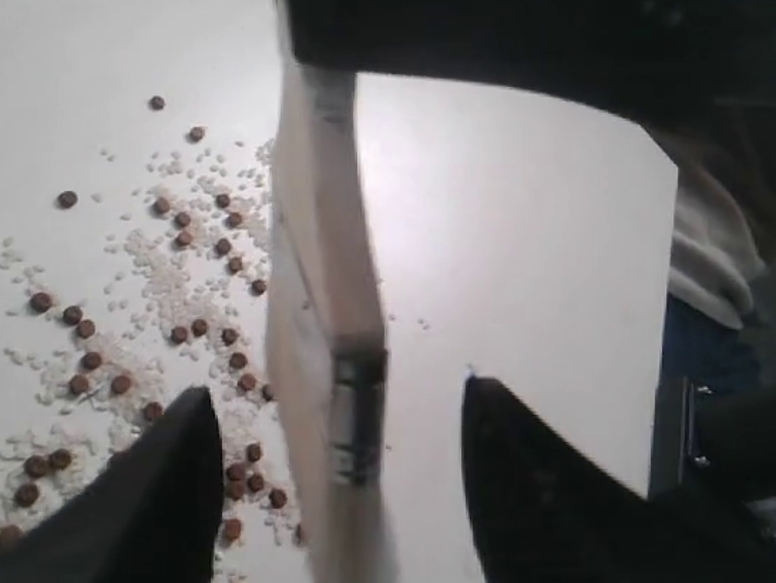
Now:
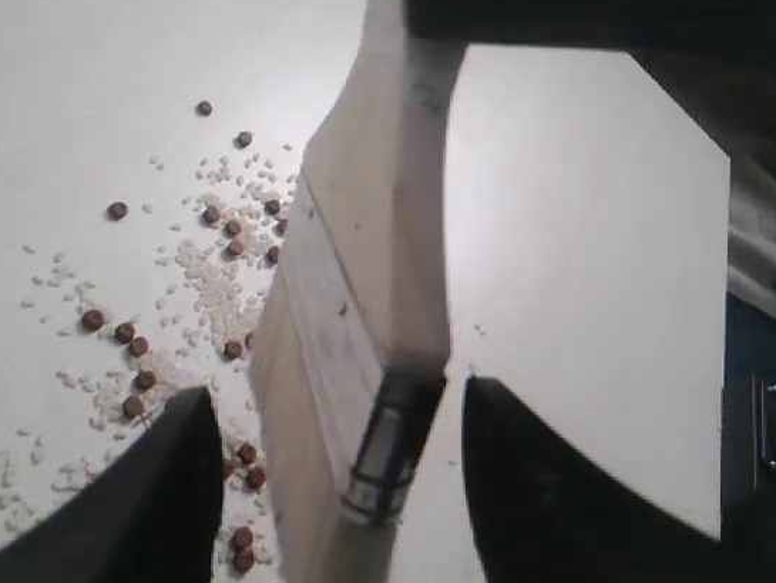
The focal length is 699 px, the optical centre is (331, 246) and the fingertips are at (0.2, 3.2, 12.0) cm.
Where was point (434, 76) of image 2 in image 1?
[333, 96]
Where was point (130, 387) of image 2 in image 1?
[76, 366]
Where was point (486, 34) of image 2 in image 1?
[368, 65]
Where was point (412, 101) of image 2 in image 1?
[316, 119]
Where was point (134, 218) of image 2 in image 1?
[84, 207]
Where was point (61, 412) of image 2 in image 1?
[9, 387]
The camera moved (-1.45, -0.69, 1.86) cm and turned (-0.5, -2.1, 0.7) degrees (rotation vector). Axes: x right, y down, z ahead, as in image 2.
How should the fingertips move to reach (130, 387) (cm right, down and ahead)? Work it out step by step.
Match in image 1: (76, 366)
Lens distortion: small
With the camera's turn undone = (76, 366) rotated by (0.5, 2.1, -0.7) degrees = (106, 361)
Shift in y = 361 - 387 = -26 px
Pixels from centre = 361 - 246 = 115 px
Depth = (focal length * move down - pixels from centre * move ahead) / shift = (699 * (-0.69) - 115 * 1.86) / (-26) = (-482.31 - 213.9) / (-26) = -696.21 / (-26) = 26.8 cm
Right of the camera = (x - centre x) * depth / focal length = (130 - 331) * 26.8 / 699 = -7.7 cm
Down from the camera = (y - centre y) * depth / focal length = (387 - 246) * 26.8 / 699 = 5.4 cm
Offset = (right, down, depth) - fingertips = (-7.7, 5.4, 26.8) - (0.2, 3.2, 12.0) = (-7.9, 2.2, 14.8) cm
Between the fingers? no
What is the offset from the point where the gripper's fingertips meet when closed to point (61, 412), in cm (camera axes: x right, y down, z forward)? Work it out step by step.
Match in image 1: (9, 387)
Lens distortion: small
With the camera's turn undone = (9, 387) rotated by (0.5, 2.1, -0.7) degrees = (42, 382)
Shift in y = 382 - 412 = -30 px
Pixels from centre = 382 - 246 = 136 px
Depth = (focal length * move down - pixels from centre * move ahead) / shift = (699 * (-0.69) - 136 * 1.86) / (-30) = (-482.31 - 252.96) / (-30) = -735.27 / (-30) = 24.5 cm
Right of the camera = (x - centre x) * depth / focal length = (61 - 331) * 24.5 / 699 = -9.5 cm
Down from the camera = (y - centre y) * depth / focal length = (412 - 246) * 24.5 / 699 = 5.8 cm
Offset = (right, down, depth) - fingertips = (-9.5, 5.8, 24.5) - (0.2, 3.2, 12.0) = (-9.7, 2.6, 12.5) cm
Between the fingers? no
